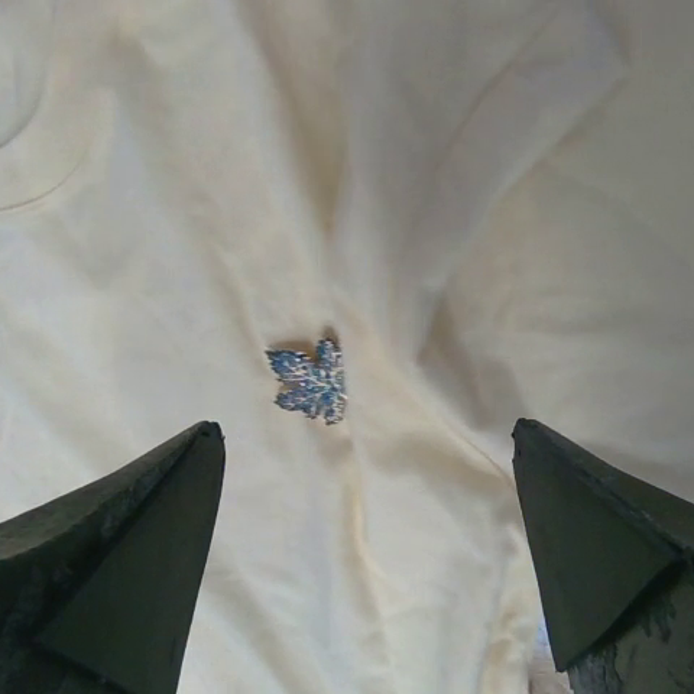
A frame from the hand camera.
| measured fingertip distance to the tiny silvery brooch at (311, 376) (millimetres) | 105 |
